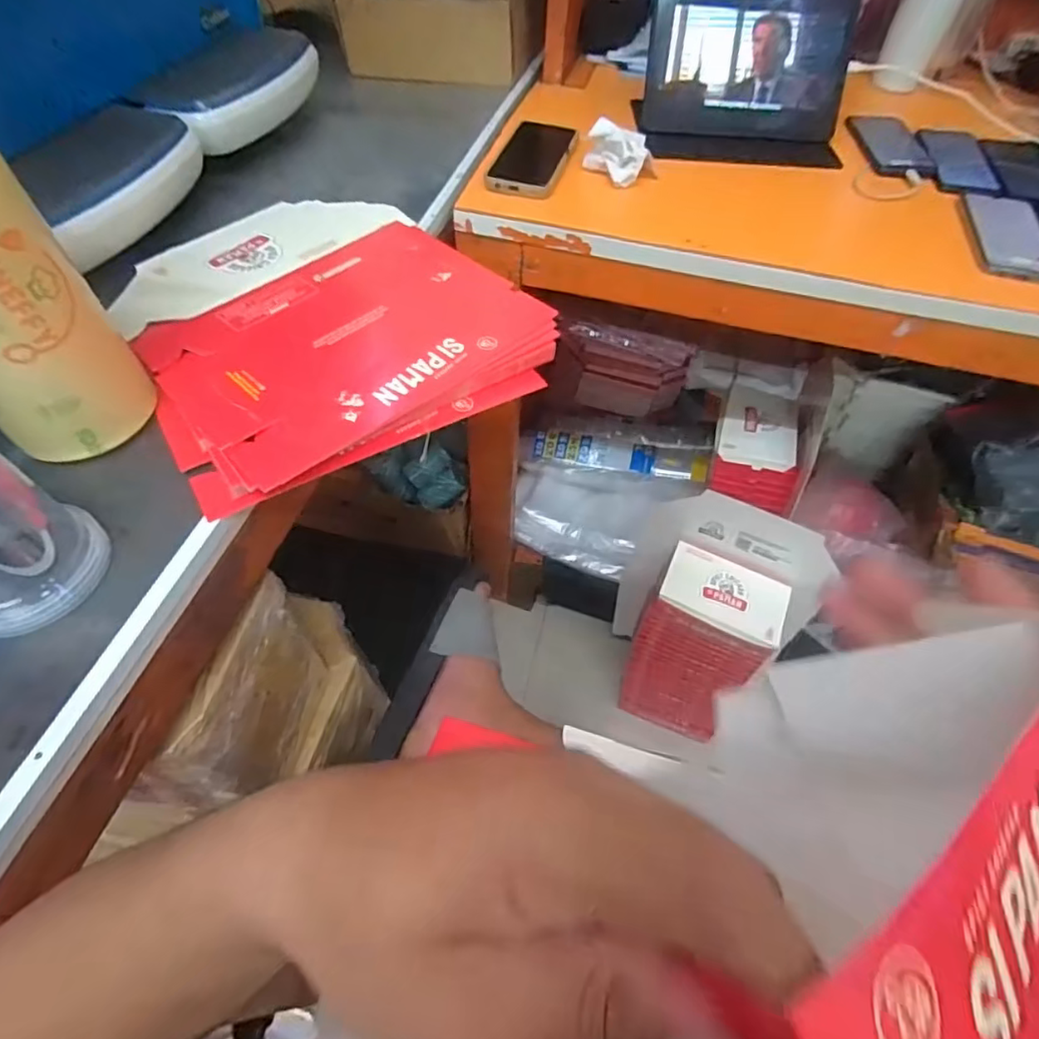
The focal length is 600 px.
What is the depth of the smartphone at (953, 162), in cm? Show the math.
Edge pixels: (918, 132), (1000, 192)
Physical span across the line of sight ~ 13.4 cm
Span in pixels = sqrt((1000 - 918)**2 + (192 - 132)**2) = 102 px
Depth = focal length * physical span / span in pixels = 600 * 13.4 / 102 = 78.8 cm
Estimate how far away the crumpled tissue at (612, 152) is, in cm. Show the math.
Edge pixels: (587, 135), (645, 168)
Physical span across the line of sight ~ 7.8 cm
Span in pixels = sqrt((645 - 587)**2 + (168 - 135)**2) = 67 px
Depth = focal length * physical span / span in pixels = 600 * 7.8 / 67 = 69.9 cm
